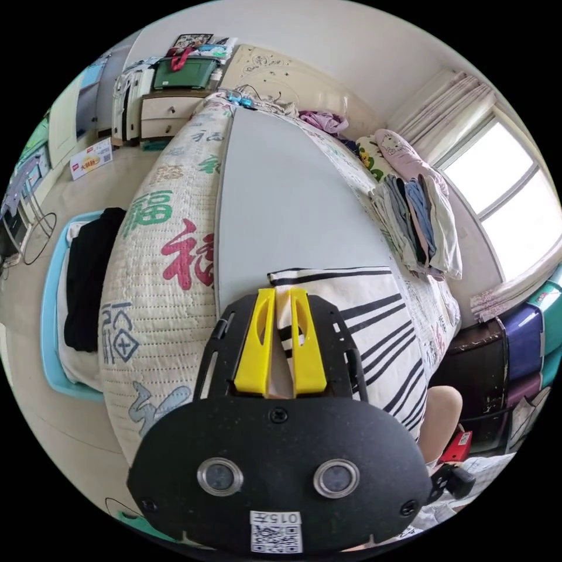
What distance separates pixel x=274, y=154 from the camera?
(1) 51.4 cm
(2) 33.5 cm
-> 1
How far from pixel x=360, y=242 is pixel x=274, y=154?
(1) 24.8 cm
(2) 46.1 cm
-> 2
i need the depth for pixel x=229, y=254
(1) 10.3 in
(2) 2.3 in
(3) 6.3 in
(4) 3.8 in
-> 1
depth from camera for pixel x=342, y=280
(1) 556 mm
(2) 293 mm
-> 2
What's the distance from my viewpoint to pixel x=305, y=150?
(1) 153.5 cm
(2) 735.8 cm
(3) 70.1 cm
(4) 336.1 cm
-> 3
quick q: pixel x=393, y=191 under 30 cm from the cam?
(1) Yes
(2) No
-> 2
